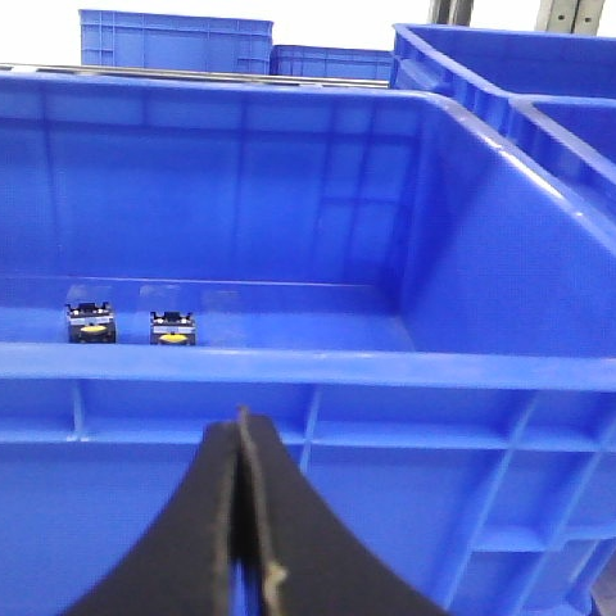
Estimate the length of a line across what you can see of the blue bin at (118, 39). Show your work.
Actual size ~ 41.2 cm
Edges: (82, 36), (269, 47)
Size in pixels = sqrt((269 - 82)**2 + (47 - 36)**2) = 187 px
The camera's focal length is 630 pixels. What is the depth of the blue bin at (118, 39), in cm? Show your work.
Depth = focal length * actual size / size in pixels = 630 * 41.2 / 187 = 138.8 cm
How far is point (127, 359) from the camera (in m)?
0.177
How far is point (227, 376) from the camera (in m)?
0.175
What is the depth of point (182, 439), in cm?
18.5
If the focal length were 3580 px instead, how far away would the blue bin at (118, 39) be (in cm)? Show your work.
Depth = focal length * actual size / size in pixels = 3580 * 41.2 / 187 = 788.7 cm
